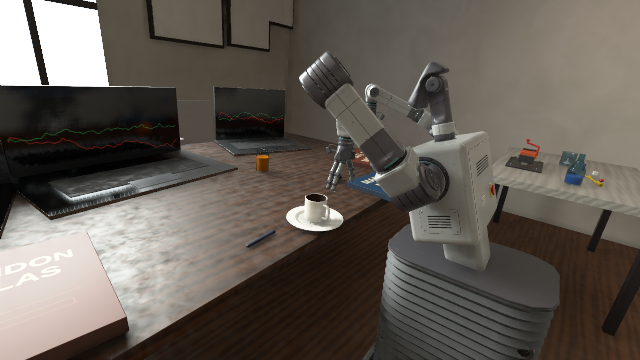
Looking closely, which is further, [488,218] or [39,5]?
[39,5]

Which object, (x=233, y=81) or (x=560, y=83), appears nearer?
(x=560, y=83)

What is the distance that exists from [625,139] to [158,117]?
381.0 cm

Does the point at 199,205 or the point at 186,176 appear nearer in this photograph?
the point at 199,205

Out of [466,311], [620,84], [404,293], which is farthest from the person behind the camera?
[620,84]

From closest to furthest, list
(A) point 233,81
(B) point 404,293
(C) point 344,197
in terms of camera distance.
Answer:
(B) point 404,293
(C) point 344,197
(A) point 233,81

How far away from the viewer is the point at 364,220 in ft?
9.52

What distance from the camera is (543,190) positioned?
1.76 metres

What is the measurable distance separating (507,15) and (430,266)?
3217 millimetres

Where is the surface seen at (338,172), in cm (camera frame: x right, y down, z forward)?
(6.7, -2.7, 108.7)

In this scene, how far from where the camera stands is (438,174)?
29.82 inches

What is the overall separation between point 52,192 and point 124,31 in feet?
8.05

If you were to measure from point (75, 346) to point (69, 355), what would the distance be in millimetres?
18

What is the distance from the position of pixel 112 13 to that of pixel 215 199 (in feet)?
8.93

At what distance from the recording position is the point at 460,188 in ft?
2.53

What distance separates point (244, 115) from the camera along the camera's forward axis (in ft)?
7.87

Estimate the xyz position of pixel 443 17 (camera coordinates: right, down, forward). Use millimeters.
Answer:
(1378, -1813, 3329)

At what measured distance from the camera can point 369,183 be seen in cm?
160.4

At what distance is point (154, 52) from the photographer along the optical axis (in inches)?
126.85

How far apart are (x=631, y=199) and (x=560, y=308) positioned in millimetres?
788

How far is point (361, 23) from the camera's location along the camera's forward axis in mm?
3920

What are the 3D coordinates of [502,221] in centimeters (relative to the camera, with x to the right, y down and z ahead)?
(191.0, 43.4, 312.2)

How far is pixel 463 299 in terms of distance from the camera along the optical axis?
0.86 meters
